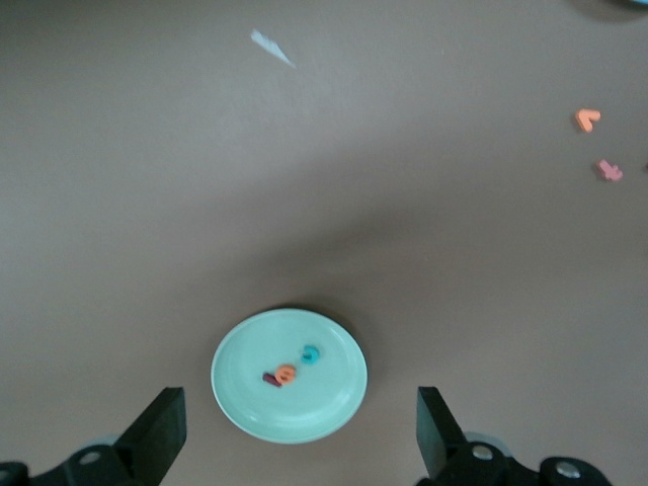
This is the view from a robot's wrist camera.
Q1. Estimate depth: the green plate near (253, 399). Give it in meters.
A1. The green plate near (253, 399) sits about 0.524m away.

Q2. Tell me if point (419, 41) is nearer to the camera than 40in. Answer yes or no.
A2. Yes

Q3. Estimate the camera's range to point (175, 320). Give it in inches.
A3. I'd say 19.4in.

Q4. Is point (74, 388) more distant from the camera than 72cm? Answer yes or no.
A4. No

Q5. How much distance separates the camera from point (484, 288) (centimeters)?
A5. That's 50.3cm.

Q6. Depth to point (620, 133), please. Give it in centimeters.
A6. Its depth is about 45.3cm.

